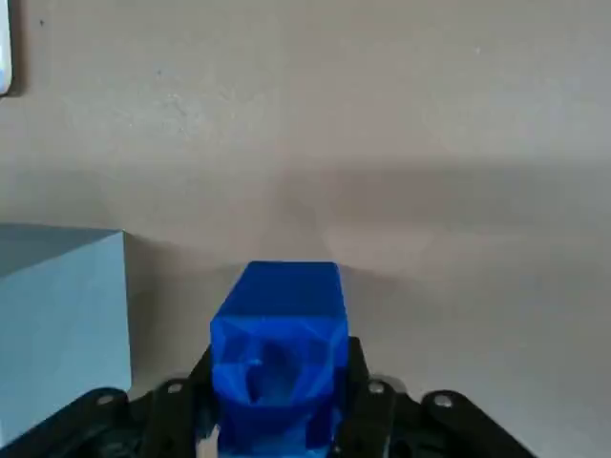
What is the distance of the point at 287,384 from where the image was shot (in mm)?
113

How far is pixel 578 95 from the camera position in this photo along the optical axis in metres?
0.163

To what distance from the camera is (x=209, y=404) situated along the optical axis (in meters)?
0.120

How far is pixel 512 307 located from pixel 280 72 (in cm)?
16.0

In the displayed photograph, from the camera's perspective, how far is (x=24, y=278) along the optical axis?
126 mm

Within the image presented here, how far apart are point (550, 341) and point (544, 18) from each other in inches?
5.97

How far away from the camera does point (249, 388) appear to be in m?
0.111

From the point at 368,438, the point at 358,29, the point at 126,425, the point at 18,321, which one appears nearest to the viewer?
the point at 368,438

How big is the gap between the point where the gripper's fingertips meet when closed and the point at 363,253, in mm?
61

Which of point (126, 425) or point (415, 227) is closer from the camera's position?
point (126, 425)

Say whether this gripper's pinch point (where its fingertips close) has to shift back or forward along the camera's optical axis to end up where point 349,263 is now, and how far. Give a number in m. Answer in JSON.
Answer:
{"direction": "forward", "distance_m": 0.027}

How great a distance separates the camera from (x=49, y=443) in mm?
85

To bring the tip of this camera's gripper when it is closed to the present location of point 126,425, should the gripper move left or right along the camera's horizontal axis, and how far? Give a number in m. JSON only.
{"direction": "left", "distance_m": 0.040}

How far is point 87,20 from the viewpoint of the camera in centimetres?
16.5

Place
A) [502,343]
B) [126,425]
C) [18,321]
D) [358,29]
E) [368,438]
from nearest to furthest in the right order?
[368,438], [126,425], [18,321], [358,29], [502,343]

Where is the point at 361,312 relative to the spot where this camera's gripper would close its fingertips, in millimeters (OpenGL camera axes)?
(36, 11, -32)

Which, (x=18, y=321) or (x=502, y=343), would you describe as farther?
(x=502, y=343)

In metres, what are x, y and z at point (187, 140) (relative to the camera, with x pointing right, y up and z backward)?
(-0.056, 0.044, -0.175)

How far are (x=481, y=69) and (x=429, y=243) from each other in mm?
82

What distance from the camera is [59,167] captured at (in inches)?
7.08

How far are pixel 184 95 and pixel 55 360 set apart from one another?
123 millimetres

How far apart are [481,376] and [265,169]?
15.4 cm

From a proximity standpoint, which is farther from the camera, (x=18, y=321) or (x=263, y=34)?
(x=263, y=34)

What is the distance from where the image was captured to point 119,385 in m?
0.190

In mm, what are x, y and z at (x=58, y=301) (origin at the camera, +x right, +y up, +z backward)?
(-97, -26, -143)

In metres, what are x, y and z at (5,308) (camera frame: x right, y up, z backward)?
(-0.098, -0.024, -0.119)
